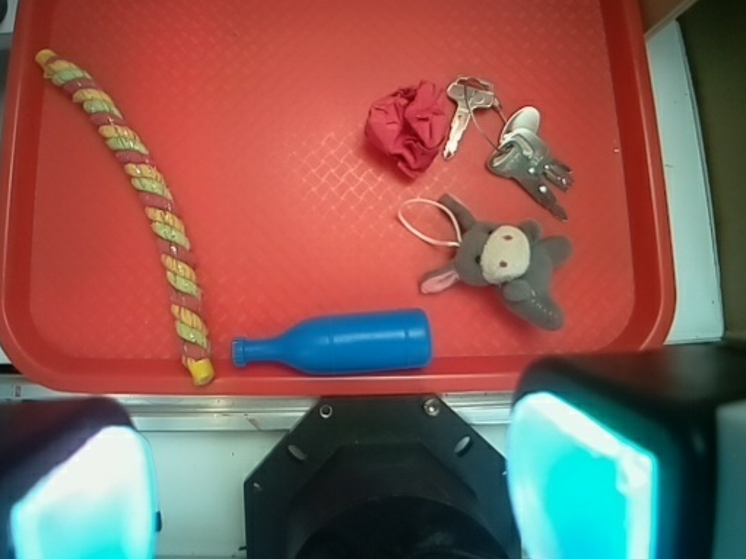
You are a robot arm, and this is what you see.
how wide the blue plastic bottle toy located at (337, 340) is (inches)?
Just about 1.2 in.

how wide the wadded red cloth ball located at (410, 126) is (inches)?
Just about 1.6 in.

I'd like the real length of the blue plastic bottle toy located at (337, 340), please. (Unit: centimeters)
I make the blue plastic bottle toy located at (337, 340) about 10.8 cm.

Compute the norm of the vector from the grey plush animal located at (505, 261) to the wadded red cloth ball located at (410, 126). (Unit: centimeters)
Roughly 9.2 cm.

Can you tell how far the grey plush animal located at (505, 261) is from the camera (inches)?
I'd estimate 10.5 in.

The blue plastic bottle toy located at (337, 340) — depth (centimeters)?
Close to 25.5 cm.

